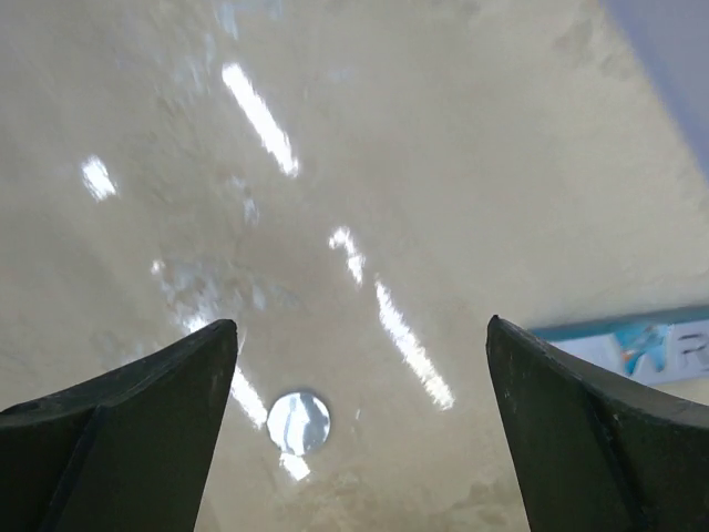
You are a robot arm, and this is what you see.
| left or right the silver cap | Left |
